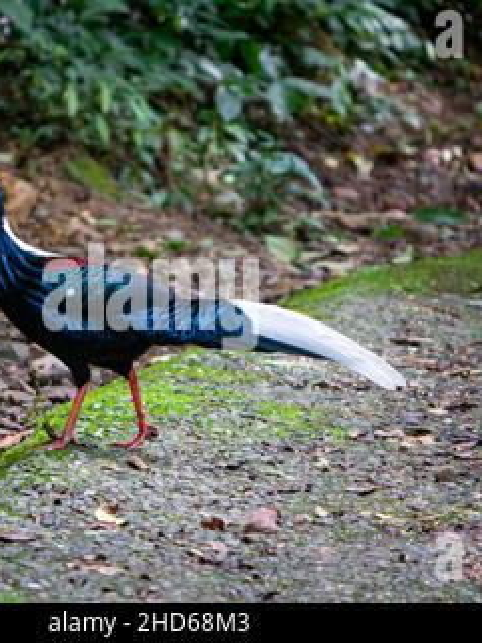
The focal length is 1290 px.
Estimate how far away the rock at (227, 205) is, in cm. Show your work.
Endpoints: (210, 203), (245, 203)
Actual size ~ 18.7 cm
Size in pixels = 245 - 210 = 35 px
Depth = focal length * actual size / size in pixels = 1290 * 18.7 / 35 = 689.2 cm
